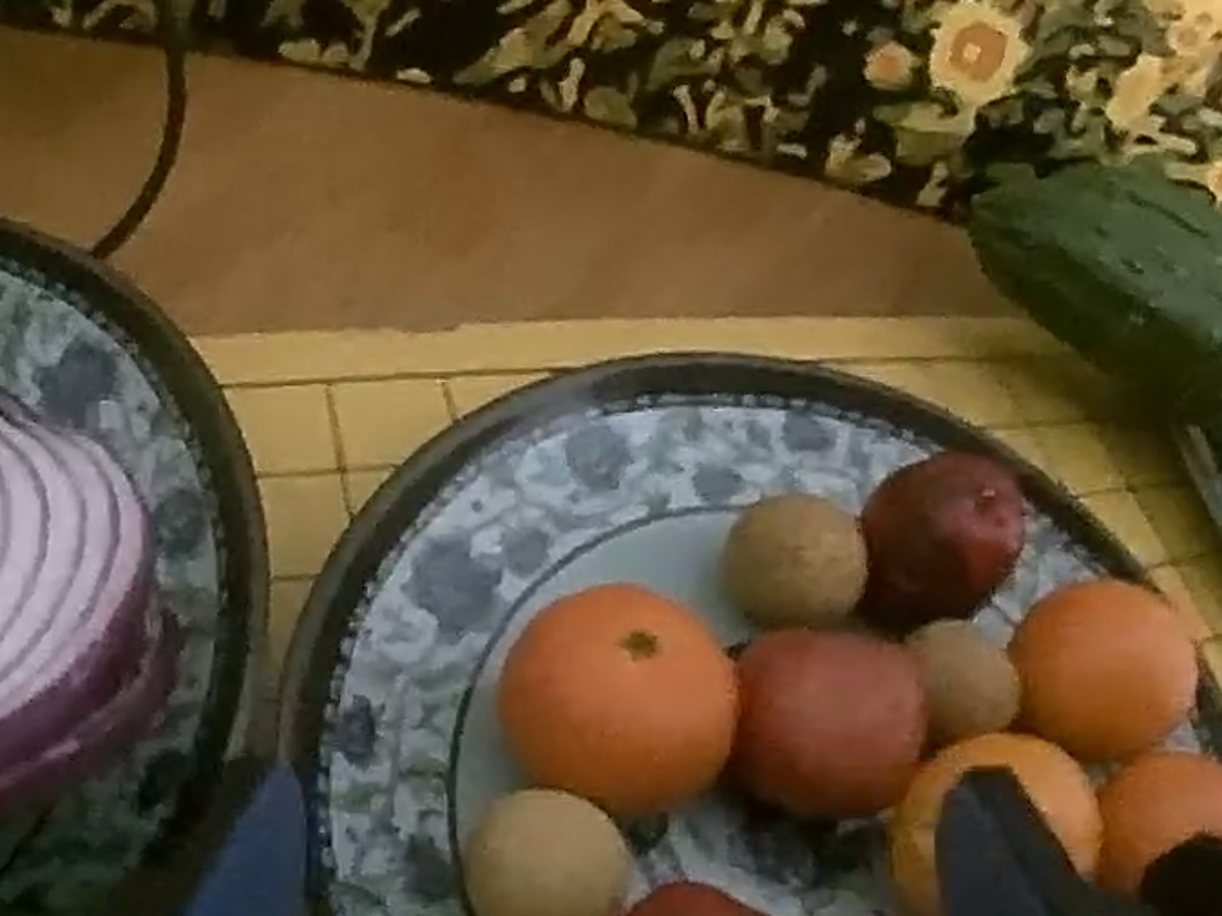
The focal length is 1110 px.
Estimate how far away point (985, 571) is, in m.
0.185
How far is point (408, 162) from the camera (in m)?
0.275
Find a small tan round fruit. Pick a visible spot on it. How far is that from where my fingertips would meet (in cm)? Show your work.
Where the fingertips would meet: pixel (607, 770), depth ≈ 13.1 cm
Small tan round fruit: pixel (544, 868), depth ≈ 14.0 cm
Ahead = object depth - fingertip depth = 14.0 - 13.1 = 0.9 cm
Right of the fingertips ≈ -0.8 cm
Down from the fingertips ≈ 1.6 cm
Distance = sqrt(ahead^2 + right^2 + down^2) = sqrt(0.9^2 + (-0.8)^2 + 1.6^2) = 2.0 cm
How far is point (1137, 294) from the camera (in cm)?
22.9
